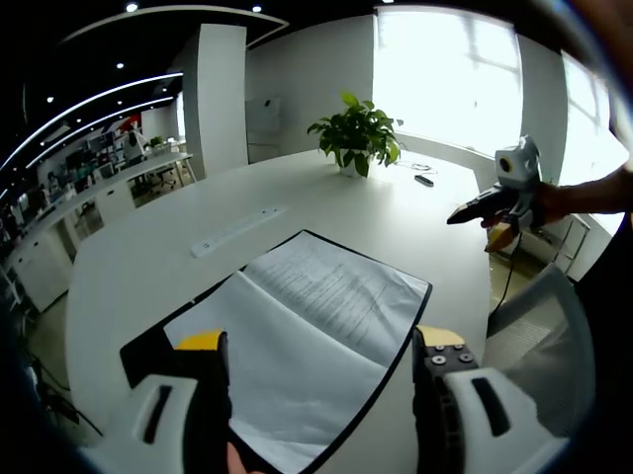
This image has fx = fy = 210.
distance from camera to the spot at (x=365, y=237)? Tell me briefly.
It's roughly 19.0in from the lens.
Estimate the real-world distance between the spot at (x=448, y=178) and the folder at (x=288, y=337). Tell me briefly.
Roughly 47.0in in a straight line.
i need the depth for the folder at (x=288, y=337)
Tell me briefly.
10.2in.
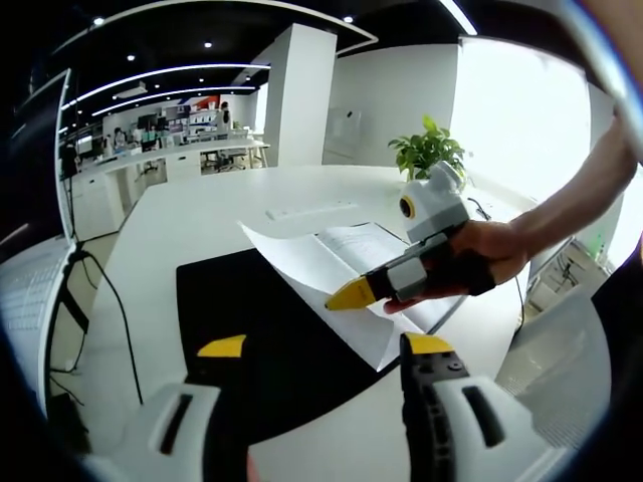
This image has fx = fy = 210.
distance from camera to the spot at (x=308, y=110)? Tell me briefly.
It's roughly 100.2in from the lens.
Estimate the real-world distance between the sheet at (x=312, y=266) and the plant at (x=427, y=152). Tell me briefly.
Roughly 30.0in in a straight line.
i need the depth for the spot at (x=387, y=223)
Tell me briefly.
22.8in.
